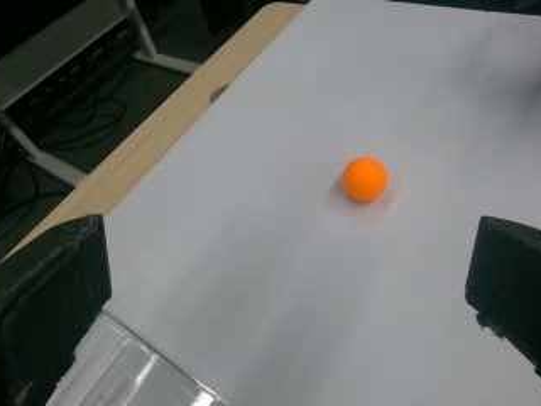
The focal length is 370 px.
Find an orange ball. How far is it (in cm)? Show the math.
Location: (366, 173)
Endpoints: (342, 180), (386, 180)
Size in pixels = 386 − 342 = 44 px
Actual size ≈ 3.8 cm
Depth = focal length × actual size ÷ size in pixels = 370 × 3.8 ÷ 44 = 32.0 cm
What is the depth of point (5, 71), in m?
1.458
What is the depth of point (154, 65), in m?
1.844
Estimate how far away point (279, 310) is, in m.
0.309
